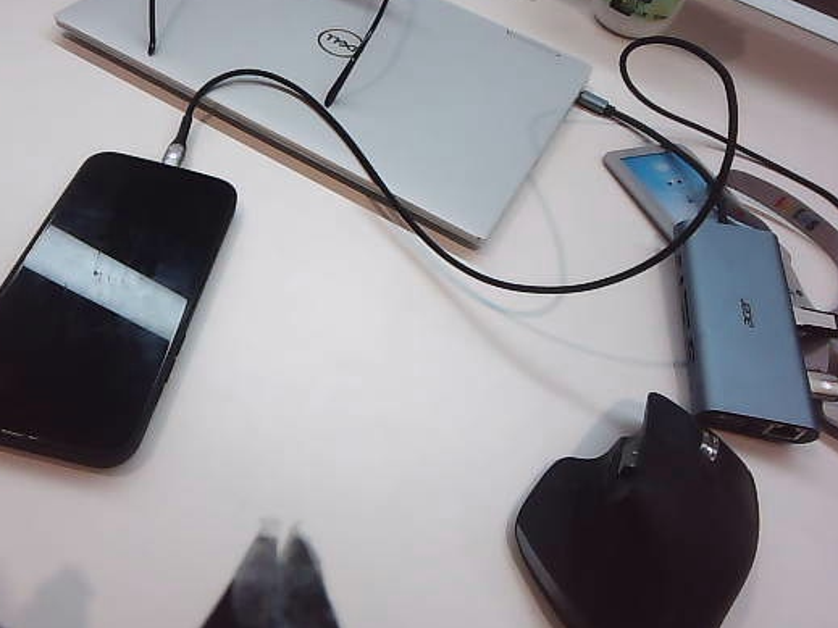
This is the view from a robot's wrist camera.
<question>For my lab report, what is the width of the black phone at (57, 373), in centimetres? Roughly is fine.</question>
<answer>roughly 8 cm</answer>
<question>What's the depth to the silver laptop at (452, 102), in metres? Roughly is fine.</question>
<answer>roughly 0.46 m</answer>
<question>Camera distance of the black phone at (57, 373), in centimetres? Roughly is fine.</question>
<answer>roughly 30 cm</answer>
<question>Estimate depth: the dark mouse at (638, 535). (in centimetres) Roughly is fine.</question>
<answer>roughly 26 cm</answer>
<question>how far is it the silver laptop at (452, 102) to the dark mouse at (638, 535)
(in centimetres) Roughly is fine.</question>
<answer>roughly 28 cm</answer>
